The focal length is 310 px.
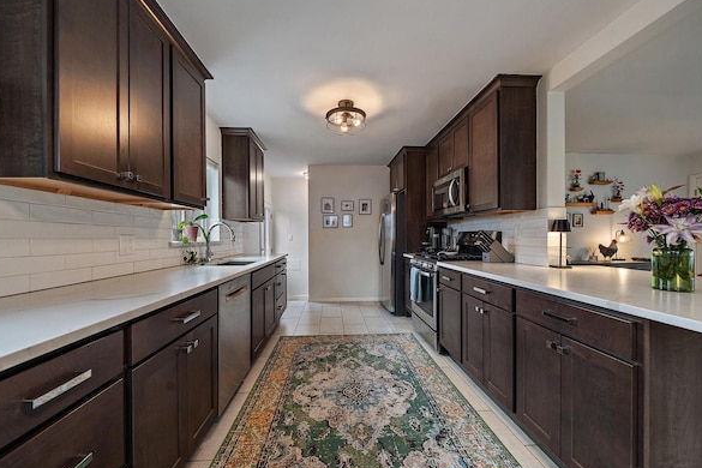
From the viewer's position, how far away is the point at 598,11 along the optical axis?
5.77 feet

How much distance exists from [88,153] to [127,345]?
2.61 feet

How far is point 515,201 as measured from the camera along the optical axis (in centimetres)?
251

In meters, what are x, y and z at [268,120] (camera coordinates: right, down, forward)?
(-0.89, -1.22, 3.33)

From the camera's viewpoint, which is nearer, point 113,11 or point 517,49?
point 113,11

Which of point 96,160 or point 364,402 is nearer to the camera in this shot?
point 96,160

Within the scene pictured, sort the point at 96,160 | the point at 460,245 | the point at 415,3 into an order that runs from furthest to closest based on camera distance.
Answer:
the point at 460,245, the point at 415,3, the point at 96,160

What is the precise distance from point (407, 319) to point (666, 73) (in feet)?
11.6

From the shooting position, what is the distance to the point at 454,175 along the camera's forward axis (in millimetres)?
3250

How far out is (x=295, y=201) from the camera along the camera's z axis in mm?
6371

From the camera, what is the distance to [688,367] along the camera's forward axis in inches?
40.9

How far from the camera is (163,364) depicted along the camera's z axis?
122 centimetres

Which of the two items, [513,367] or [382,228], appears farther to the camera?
[382,228]

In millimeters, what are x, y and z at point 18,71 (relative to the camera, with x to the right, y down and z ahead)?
(-1142, -558, 1061)

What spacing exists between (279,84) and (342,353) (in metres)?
2.48

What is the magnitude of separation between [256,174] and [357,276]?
259cm

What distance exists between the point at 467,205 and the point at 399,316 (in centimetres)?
204

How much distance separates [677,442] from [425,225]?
3411 millimetres

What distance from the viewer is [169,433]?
4.10ft

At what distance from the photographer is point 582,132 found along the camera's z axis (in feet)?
13.1

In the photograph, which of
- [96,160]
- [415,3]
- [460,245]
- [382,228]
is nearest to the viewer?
[96,160]

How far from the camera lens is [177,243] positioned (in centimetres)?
255

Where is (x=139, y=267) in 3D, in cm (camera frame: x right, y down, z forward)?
(-140, 22, 203)
